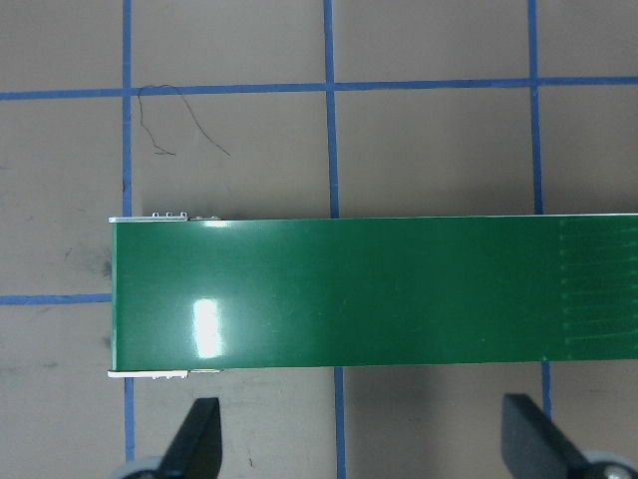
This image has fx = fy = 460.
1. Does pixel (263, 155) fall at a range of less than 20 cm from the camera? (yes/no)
No.
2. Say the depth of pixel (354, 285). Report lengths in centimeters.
Roughly 47 cm.
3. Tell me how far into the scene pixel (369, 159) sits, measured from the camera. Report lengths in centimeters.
Roughly 55 cm.
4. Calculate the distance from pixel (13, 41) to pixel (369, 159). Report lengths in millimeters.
Roughly 447 mm.
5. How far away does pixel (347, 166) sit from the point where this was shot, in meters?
Roughly 0.54 m.
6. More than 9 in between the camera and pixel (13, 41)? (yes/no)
Yes.
